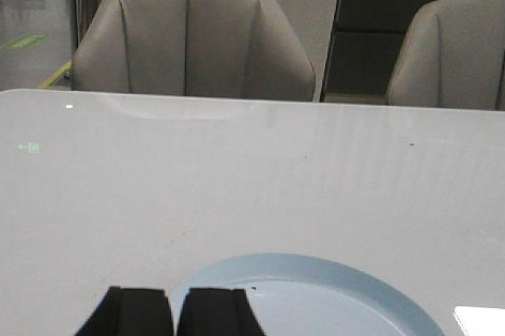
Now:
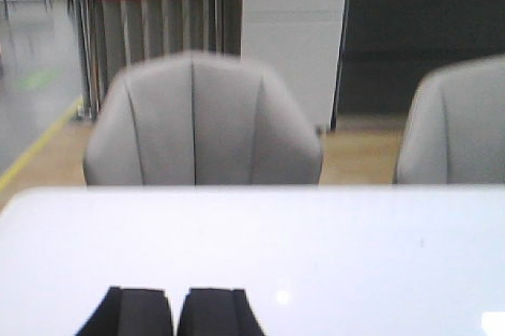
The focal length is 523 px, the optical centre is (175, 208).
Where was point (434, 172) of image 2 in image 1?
[426, 100]
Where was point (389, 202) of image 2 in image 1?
[381, 110]
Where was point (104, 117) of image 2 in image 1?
[94, 26]
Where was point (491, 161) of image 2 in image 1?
[481, 93]
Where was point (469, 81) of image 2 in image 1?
[465, 10]
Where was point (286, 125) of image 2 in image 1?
[280, 47]
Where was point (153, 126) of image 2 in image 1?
[144, 42]
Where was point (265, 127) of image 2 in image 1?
[259, 49]
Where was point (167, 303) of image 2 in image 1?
on the gripper
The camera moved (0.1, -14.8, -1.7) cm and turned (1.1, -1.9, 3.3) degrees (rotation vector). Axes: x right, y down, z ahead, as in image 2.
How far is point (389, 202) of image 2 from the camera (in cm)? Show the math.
Match in image 1: (381, 110)
Lens distortion: small
Corrected for the turn = (381, 110) rotated by (-1.1, 1.9, -3.3) degrees = (395, 107)
Parallax in y = 107 − 202 = -95 px
Pixels from centre = 107 − 208 = -101 px
Depth = (focal length × move down − pixels from centre × move ahead) / parallax = (523 × (-14.8) − (-101) × (-1.7)) / (-95) = (-7740.4 − 171.7) / (-95) = -7912.1 / (-95) = 83.3 cm
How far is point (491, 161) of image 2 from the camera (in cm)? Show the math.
Match in image 1: (481, 93)
Lens distortion: small
Corrected for the turn = (481, 93) rotated by (-1.1, 1.9, -3.3) degrees = (496, 83)
Parallax in y = 83 − 161 = -78 px
Pixels from centre = 83 − 208 = -125 px
Depth = (focal length × move down − pixels from centre × move ahead) / parallax = (523 × (-14.8) − (-125) × (-1.7)) / (-78) = (-7740.4 − 212.5) / (-78) = -7952.9 / (-78) = 102.0 cm
